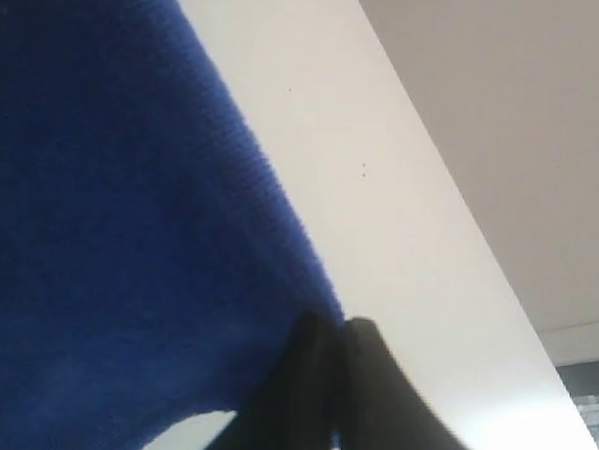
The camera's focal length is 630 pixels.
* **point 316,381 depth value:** 93 millimeters.
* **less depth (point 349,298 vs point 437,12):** Point 349,298.
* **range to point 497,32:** 742 millimeters.
